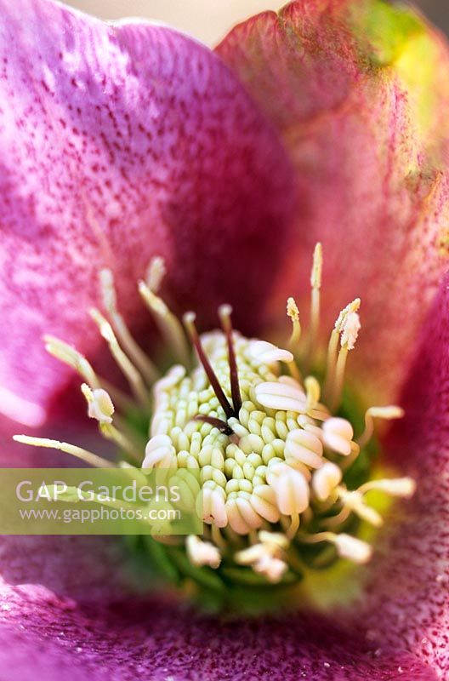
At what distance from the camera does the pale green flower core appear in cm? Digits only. 10.7
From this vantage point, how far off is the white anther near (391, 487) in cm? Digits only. 10.2
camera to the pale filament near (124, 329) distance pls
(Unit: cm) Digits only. 11.6
